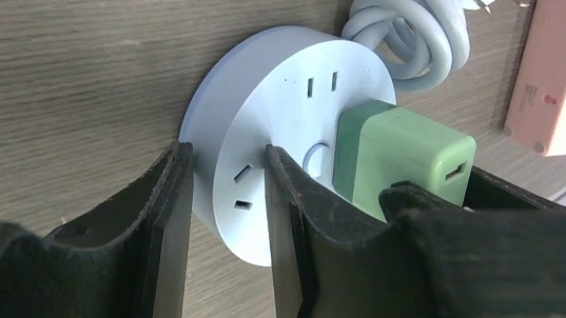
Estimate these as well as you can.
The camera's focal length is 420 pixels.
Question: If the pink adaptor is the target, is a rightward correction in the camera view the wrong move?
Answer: No.

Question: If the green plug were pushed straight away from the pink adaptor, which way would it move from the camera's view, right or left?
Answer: Left.

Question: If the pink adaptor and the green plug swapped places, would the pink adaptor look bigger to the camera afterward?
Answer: Yes.

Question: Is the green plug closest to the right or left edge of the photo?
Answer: Right.

